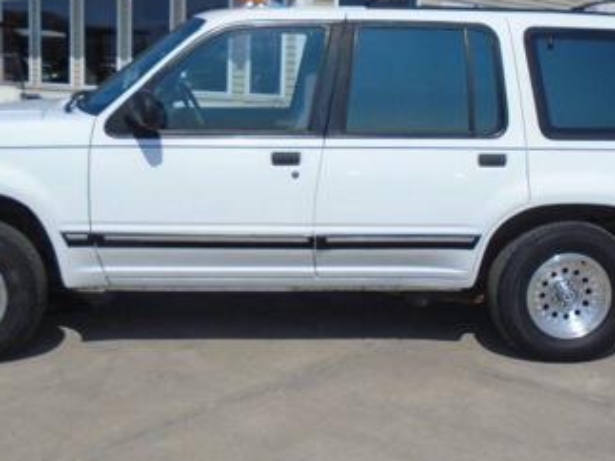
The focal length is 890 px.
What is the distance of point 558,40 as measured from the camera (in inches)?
193

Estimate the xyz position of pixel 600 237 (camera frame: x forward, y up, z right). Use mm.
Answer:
(4884, -36, 1609)

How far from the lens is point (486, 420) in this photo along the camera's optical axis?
4.22 m

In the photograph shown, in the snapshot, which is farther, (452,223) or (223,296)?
(223,296)

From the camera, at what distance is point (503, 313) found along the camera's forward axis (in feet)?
16.1

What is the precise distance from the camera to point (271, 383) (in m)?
4.58

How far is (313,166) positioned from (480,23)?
124cm

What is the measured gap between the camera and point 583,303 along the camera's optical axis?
16.4 ft

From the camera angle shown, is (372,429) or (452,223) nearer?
(372,429)

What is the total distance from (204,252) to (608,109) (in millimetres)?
2350

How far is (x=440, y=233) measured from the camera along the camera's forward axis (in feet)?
15.8

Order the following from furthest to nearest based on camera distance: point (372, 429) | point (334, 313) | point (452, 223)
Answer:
point (334, 313) > point (452, 223) > point (372, 429)

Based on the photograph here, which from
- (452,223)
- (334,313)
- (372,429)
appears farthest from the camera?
(334,313)

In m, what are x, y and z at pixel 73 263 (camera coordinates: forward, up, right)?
(4.73, -0.17, -1.23)

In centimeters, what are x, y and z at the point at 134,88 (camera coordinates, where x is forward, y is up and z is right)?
(457, 73, -89)

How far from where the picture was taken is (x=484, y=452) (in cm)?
388

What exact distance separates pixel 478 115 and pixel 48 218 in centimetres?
234

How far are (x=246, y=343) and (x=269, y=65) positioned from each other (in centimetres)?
160

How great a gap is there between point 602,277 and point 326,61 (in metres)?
1.94

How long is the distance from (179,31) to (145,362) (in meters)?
1.81

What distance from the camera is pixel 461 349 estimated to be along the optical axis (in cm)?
521

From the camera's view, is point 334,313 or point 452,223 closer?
point 452,223

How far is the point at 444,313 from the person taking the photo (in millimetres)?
5957
